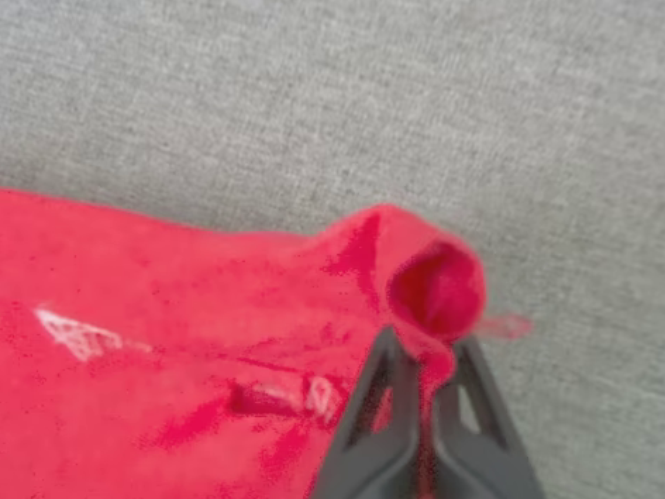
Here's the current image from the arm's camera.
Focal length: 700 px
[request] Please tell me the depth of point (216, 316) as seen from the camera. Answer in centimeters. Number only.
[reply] 15.1
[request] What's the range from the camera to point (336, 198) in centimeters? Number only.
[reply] 16.3
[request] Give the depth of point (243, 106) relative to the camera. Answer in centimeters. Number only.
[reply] 17.3
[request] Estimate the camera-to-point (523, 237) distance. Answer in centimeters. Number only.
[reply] 15.2
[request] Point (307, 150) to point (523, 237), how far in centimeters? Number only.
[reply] 5.5
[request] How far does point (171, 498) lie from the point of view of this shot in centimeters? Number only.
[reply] 15.6
